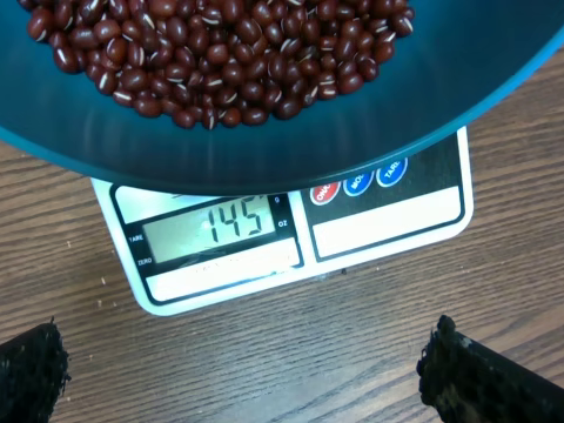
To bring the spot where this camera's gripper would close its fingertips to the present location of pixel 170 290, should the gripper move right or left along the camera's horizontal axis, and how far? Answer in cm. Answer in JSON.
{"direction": "left", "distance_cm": 3.9}

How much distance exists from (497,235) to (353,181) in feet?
0.281

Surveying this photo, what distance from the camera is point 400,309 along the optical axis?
0.631ft

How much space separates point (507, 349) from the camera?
20.3 cm

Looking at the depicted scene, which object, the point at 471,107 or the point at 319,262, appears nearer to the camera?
the point at 471,107

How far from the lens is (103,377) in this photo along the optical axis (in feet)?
0.579

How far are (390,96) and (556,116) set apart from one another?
129 millimetres

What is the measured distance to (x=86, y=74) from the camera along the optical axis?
113mm

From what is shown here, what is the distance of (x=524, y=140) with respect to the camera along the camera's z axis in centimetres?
18.9

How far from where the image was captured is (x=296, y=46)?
0.397ft

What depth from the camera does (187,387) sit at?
18.3 cm

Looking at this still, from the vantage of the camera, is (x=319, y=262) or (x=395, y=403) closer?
(x=319, y=262)

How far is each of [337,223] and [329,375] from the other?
8.1 centimetres

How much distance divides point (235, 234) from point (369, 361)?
0.097m

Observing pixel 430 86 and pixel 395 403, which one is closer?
pixel 430 86

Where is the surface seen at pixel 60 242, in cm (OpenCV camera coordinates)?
(-10.1, 1.4, 16.6)

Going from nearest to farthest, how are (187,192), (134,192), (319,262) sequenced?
(187,192), (134,192), (319,262)

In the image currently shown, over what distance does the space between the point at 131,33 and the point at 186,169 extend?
0.189 feet

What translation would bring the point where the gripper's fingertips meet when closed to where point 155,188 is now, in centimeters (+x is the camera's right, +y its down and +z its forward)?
(-1.6, -3.8, -2.4)

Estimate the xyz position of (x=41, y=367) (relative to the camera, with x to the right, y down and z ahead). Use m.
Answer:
(-0.055, 0.036, 0.082)

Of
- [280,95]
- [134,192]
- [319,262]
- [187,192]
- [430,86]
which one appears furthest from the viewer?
[319,262]

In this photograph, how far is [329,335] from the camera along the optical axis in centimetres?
18.9

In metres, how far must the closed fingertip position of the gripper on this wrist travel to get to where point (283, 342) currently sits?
0.097

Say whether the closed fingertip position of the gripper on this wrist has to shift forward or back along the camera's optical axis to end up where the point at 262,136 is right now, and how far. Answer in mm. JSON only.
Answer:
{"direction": "forward", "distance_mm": 21}

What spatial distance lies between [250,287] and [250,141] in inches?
2.97

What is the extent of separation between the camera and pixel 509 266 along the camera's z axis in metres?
0.197

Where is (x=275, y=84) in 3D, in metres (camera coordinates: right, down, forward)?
(-0.002, -0.041, 0.122)
